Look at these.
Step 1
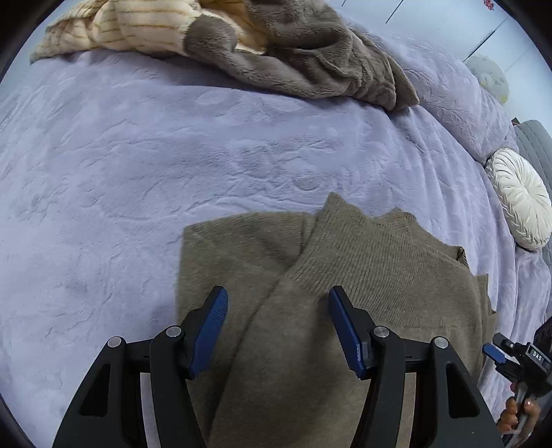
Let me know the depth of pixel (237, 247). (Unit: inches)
5.4 inches
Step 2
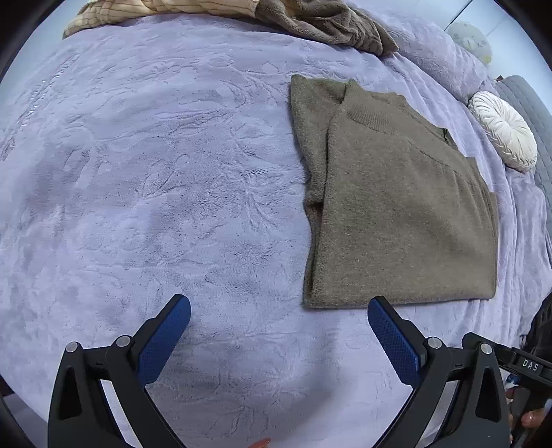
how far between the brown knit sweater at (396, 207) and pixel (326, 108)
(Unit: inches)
5.3 inches
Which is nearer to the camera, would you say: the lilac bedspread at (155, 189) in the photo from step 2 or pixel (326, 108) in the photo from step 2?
the lilac bedspread at (155, 189) in the photo from step 2
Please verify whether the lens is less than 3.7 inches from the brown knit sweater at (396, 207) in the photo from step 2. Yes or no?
no
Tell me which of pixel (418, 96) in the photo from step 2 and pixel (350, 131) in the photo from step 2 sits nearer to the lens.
pixel (350, 131) in the photo from step 2
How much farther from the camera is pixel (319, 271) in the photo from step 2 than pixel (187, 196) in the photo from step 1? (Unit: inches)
0.9 inches
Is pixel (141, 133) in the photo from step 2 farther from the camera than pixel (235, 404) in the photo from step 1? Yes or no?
yes
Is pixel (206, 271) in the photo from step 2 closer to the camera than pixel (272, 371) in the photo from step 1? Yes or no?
no
